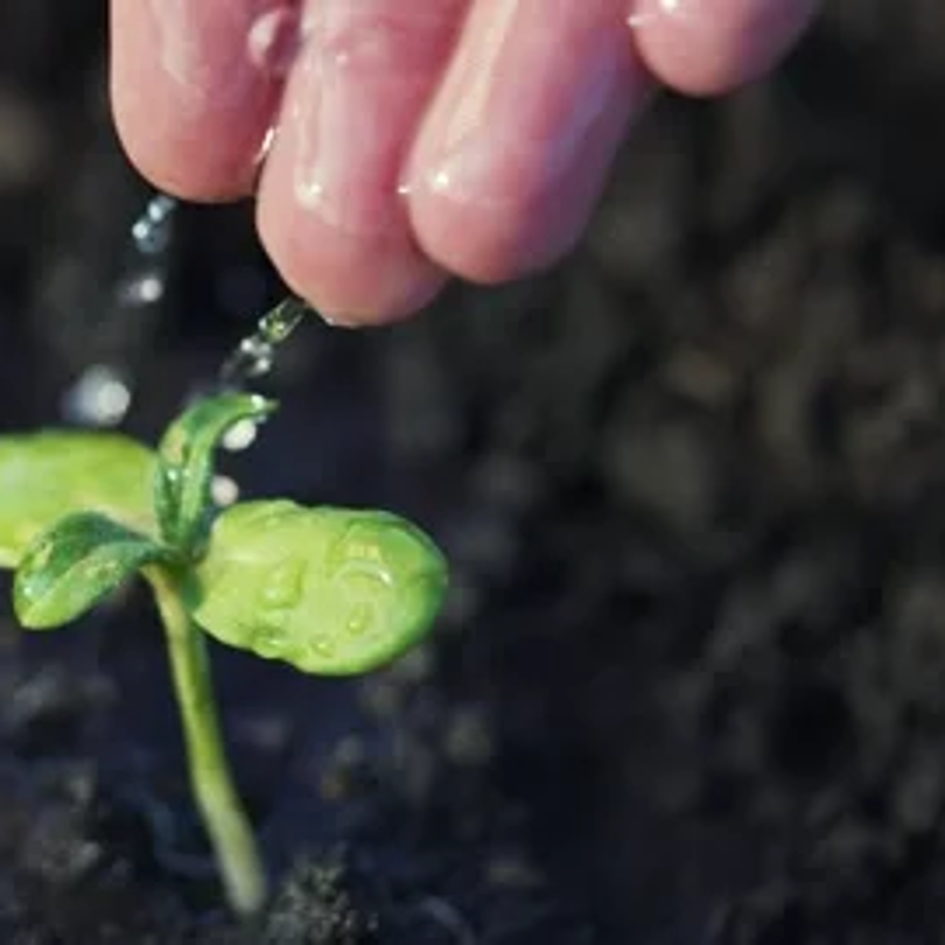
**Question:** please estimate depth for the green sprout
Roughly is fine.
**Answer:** ~31 cm.

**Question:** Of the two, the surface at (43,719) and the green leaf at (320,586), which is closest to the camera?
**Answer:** The green leaf at (320,586).

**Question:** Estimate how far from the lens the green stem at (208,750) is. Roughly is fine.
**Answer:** ~32 cm.

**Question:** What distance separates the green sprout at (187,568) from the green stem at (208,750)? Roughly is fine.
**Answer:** ~2 cm.

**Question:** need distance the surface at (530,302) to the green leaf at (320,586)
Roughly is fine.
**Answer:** ~14 cm.

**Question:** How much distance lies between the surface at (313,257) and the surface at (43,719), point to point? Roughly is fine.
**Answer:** ~8 cm.

